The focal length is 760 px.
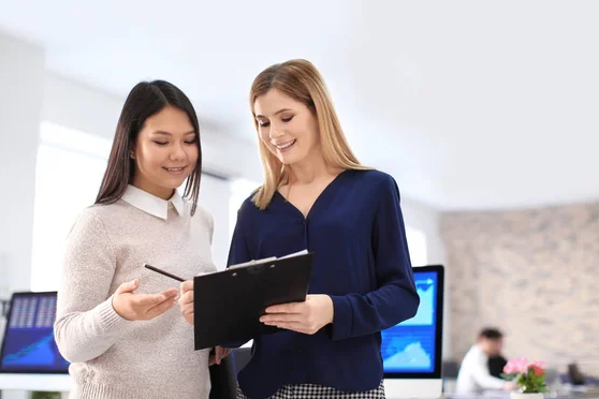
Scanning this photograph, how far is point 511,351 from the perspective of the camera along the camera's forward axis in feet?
35.1

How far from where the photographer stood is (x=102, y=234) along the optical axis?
1.50 m

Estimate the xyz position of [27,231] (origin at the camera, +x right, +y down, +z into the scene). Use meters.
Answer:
(-1.73, 0.20, 4.80)

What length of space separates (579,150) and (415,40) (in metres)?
3.57

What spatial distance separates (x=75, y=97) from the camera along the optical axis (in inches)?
226

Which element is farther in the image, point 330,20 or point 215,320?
point 330,20

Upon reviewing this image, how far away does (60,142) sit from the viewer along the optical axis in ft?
19.2

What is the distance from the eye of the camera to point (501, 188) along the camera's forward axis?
31.9 ft

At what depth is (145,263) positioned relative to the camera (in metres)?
1.53

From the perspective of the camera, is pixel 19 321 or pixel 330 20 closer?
pixel 19 321

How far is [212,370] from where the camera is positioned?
1.65 meters

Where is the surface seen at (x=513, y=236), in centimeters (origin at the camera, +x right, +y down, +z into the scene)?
(313, 54, 1107)

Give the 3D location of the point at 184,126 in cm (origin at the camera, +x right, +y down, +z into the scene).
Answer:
(-25, -16, 163)

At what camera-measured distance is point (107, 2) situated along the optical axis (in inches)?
174

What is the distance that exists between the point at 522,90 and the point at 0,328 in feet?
14.1

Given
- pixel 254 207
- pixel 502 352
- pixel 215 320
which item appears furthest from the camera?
pixel 502 352

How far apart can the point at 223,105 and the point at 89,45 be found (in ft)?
5.34

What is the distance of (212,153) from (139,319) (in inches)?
232

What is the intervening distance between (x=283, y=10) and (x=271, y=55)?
0.78 meters

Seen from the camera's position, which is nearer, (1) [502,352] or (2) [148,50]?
(2) [148,50]

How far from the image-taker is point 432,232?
11202mm

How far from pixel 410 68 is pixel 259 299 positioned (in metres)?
4.51

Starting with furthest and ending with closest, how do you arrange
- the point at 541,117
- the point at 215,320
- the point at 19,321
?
the point at 541,117, the point at 19,321, the point at 215,320
